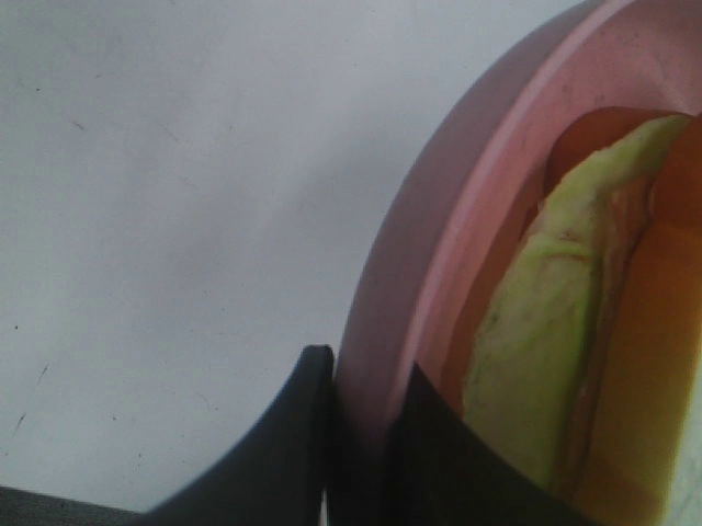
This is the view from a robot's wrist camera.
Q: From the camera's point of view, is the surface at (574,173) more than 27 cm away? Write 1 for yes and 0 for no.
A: 0
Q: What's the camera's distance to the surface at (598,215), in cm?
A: 14 cm
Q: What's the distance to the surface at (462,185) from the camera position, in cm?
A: 9 cm
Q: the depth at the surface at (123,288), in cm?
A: 29 cm
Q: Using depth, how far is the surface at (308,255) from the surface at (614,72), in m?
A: 0.22 m
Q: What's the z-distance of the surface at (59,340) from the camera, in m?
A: 0.27 m
